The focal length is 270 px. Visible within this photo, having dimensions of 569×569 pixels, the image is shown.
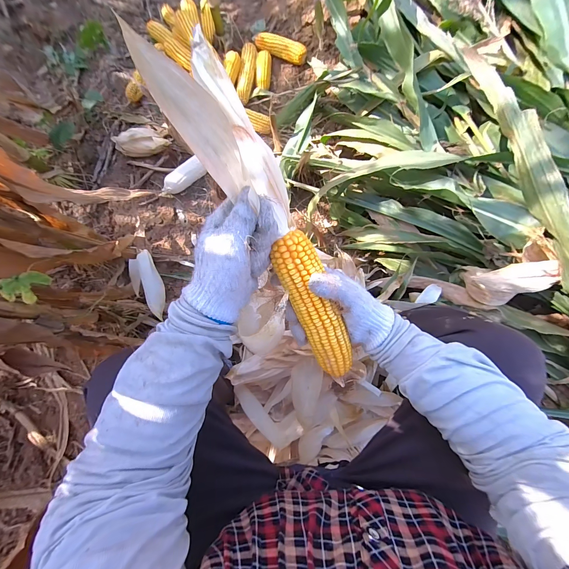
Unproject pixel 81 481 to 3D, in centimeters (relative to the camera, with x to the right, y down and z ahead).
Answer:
(-18.5, 18.0, 24.5)

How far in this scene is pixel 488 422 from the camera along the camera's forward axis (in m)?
0.286

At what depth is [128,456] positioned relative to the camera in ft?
0.823

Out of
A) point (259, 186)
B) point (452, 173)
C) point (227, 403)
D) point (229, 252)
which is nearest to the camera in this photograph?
point (229, 252)

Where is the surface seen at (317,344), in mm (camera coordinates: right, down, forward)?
(41, 74, 331)

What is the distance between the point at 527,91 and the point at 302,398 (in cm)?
88.5

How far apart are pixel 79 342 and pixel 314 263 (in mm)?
571

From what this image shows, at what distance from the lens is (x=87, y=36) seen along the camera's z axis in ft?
3.044

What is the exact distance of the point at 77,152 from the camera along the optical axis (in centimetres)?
90.8

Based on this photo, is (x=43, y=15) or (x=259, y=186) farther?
(x=43, y=15)

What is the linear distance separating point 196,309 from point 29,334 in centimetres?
43.2

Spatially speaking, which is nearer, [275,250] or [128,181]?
[275,250]

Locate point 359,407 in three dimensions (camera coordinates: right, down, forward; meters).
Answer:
(0.192, 0.315, 0.686)

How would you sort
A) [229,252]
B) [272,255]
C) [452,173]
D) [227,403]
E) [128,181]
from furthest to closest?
[128,181]
[227,403]
[452,173]
[272,255]
[229,252]

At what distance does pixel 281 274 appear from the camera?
0.309 meters

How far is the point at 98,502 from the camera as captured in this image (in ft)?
0.757

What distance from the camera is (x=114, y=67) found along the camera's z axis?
0.949m

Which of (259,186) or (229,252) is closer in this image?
(229,252)

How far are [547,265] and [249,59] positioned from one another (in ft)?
3.338

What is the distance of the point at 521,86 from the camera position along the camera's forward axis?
2.060ft

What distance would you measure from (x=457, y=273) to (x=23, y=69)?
5.424 ft

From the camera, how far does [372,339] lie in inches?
13.46

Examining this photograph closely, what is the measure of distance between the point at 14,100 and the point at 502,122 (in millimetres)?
1170
